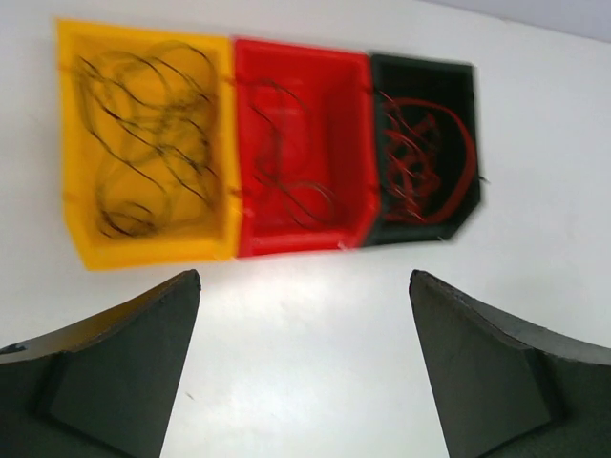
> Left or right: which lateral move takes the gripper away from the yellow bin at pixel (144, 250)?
right
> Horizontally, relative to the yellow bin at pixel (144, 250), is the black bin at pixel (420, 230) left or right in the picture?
right
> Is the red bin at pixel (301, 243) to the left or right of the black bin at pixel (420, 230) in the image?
left
